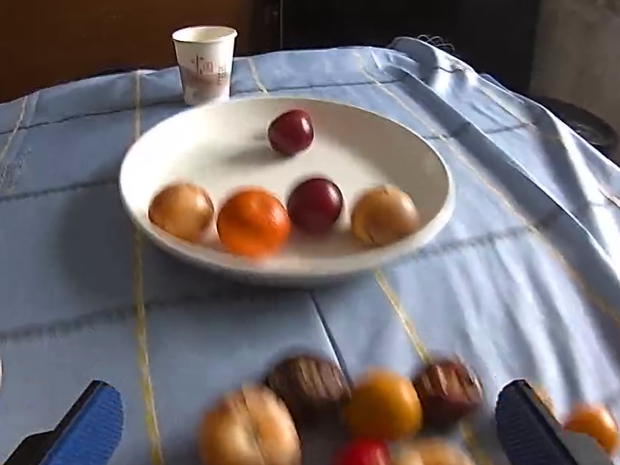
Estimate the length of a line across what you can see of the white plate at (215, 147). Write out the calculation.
Physical span ~ 24.4 cm
Edges: (119, 179), (453, 201)
Span in pixels = sqrt((453 - 119)**2 + (201 - 179)**2) = 335 px
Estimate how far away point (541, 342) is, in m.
0.273
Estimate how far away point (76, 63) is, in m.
1.105
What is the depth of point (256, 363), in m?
0.253
